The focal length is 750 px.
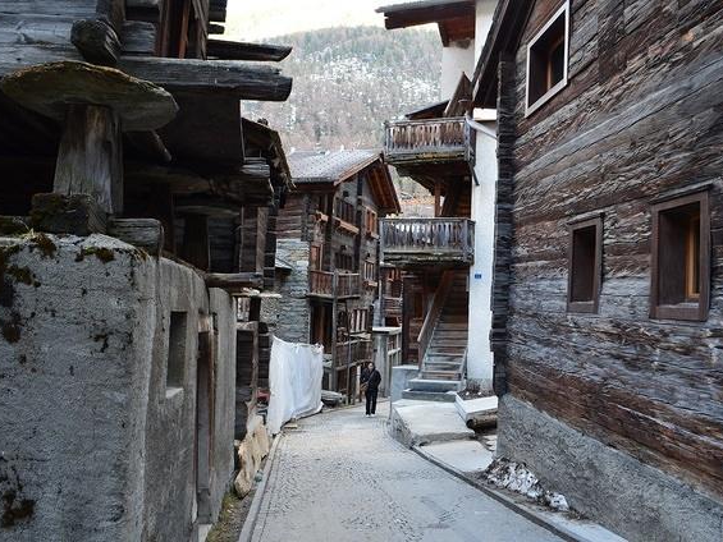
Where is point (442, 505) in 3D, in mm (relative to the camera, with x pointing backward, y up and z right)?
(-9837, -3091, 1062)

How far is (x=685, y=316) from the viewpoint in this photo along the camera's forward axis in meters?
5.89

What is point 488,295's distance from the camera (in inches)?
808

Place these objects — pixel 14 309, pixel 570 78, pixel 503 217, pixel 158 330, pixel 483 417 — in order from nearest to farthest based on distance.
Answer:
pixel 14 309 → pixel 158 330 → pixel 570 78 → pixel 503 217 → pixel 483 417

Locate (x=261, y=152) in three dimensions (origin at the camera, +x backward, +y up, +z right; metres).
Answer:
(-12.11, 1.91, -1.61)

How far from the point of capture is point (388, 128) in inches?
852

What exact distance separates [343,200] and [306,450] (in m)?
19.7

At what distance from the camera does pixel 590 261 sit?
28.6 feet

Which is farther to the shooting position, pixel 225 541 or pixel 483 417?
pixel 483 417

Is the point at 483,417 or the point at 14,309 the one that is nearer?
the point at 14,309

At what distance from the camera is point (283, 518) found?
31.2 feet

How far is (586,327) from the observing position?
26.6ft

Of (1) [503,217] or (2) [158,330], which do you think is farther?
(1) [503,217]

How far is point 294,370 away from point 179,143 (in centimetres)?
1684

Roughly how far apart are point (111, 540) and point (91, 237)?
1.64 m

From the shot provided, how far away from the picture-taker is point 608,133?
780 centimetres

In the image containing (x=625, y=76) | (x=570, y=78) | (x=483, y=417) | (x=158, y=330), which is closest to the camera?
(x=158, y=330)

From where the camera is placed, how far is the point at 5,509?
3.95 meters

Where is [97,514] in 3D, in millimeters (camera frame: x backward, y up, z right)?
(-3986, -1291, -1396)

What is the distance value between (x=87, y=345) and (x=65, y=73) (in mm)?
1500

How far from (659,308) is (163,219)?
4585 mm

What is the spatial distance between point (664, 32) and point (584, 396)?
380cm

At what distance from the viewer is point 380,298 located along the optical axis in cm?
4183
